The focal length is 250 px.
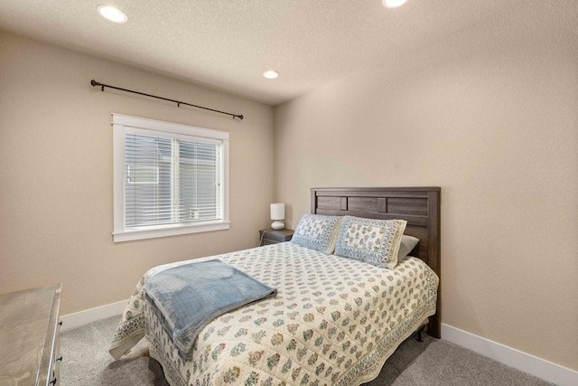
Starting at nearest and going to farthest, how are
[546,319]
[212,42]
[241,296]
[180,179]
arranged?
1. [241,296]
2. [546,319]
3. [212,42]
4. [180,179]

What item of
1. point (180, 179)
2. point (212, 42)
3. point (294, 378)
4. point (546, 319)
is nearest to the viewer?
point (294, 378)

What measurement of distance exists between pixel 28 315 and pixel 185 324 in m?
0.71

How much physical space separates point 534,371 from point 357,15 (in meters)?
2.86

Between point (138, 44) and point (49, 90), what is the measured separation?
0.92 m

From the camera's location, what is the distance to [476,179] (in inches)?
80.0

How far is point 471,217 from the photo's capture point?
2.07 m

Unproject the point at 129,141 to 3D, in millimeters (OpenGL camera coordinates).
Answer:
(-1714, 554, -2715)

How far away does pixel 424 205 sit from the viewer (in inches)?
90.6

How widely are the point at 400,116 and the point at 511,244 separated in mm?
1413

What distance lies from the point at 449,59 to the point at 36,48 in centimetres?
362

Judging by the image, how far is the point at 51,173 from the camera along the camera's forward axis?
7.59 ft

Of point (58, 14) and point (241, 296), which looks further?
point (58, 14)

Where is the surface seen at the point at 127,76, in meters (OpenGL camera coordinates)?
(-1.71, 1.23, -2.68)

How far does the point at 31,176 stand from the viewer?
2.23 metres

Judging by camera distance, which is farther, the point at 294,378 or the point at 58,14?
the point at 58,14

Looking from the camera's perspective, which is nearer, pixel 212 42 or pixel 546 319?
pixel 546 319

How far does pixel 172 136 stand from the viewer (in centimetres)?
301

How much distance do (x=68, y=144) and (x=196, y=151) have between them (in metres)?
1.24

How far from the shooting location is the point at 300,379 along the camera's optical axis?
1156 mm

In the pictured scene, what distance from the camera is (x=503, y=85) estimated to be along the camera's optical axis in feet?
6.23

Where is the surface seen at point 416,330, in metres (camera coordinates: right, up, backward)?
(1.13, -1.21, -2.22)

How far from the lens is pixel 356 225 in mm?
2387
